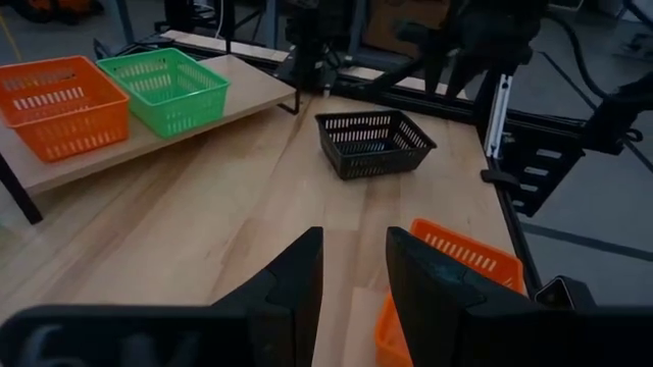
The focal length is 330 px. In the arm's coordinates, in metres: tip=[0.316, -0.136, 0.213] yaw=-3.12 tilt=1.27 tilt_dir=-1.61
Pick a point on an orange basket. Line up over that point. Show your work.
Orange basket: at (486, 259)
Where the gripper would land: below the picture
Offset right in the picture ≈ 0.185 m
Offset up in the picture ≈ 0.152 m
Picture right, in the arm's axes = (cos(yaw), sin(yaw)) = (cos(-3.12), sin(-3.12)) = (-1.000, -0.022)
Picture up, in the arm's axes = (-sin(yaw), cos(yaw)) = (0.022, -1.000)
Move = offset right × picture right + offset up × picture up = 0.185 × (-1.000, -0.022) + 0.152 × (0.022, -1.000) = (-0.182, -0.156) m
Goal = tip + move = (0.316, -0.136) + (-0.182, -0.156) = (0.134, -0.292) m
Distance to move = √((-0.182)² + (-0.156)²) = 0.240 m
Lined up before the move (within 0.02 m)? 0.240 ≥ 0.02, so no
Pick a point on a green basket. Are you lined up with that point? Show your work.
Green basket: at (189, 101)
Where the gripper would land: below the picture
Offset right in the picture ≈ -0.168 m
Offset up in the picture ≈ 0.320 m
Picture right, in the arm's axes = (cos(yaw), sin(yaw)) = (cos(-3.12), sin(-3.12)) = (-1.000, -0.022)
Picture up, in the arm's axes = (-sin(yaw), cos(yaw)) = (0.022, -1.000)
Move = offset right × picture right + offset up × picture up = -0.168 × (-1.000, -0.022) + 0.320 × (0.022, -1.000) = (0.175, -0.316) m
Goal = tip + move = (0.316, -0.136) + (0.175, -0.316) = (0.491, -0.452) m
Distance to move = √(0.175² + (-0.316)²) = 0.361 m
Lined up (within 0.02 m)? 0.361 ≥ 0.02, so no
